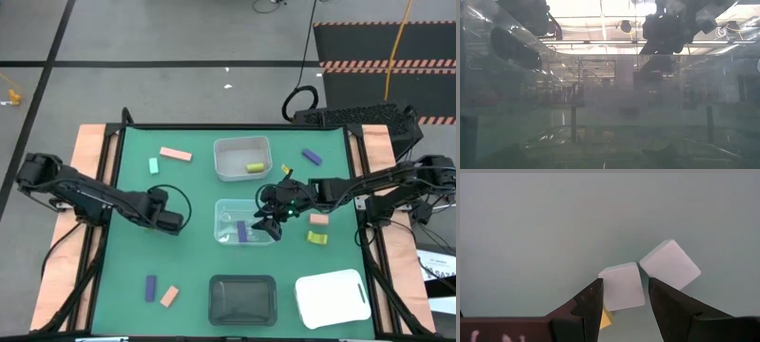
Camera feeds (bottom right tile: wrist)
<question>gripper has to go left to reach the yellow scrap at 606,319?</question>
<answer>yes</answer>
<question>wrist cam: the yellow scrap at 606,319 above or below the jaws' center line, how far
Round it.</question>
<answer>4 centimeters down</answer>
